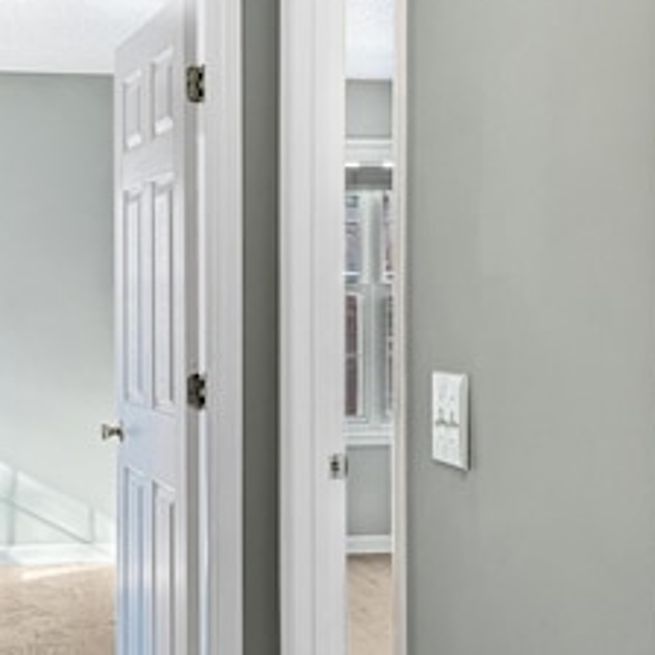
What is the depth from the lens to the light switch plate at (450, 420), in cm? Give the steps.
Opposite edges: (450, 371), (450, 468)
Physical size across the view ≈ 13.5 cm
Size in pixels = 468 - 371 = 97 px
Focal length ≈ 1340 px
Depth = focal length · physical size / size in pixels = 1340 · 13.5 / 97 = 186.5 cm
